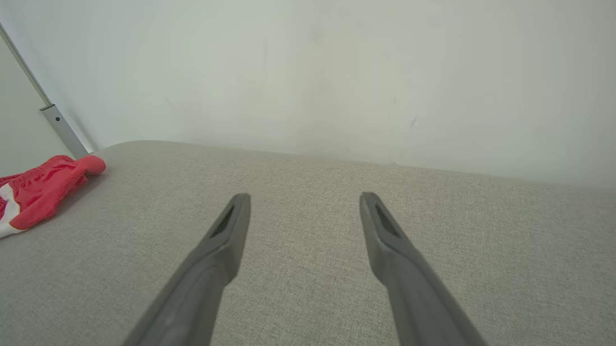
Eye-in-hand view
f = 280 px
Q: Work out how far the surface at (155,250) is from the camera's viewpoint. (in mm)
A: 263 millimetres
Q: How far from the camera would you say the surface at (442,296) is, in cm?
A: 6.7 centimetres
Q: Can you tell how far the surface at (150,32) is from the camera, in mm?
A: 541 millimetres
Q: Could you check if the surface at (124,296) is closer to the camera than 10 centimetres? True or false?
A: False
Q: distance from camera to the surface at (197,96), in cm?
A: 59.3 centimetres
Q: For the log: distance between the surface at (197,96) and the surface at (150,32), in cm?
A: 14.9 centimetres
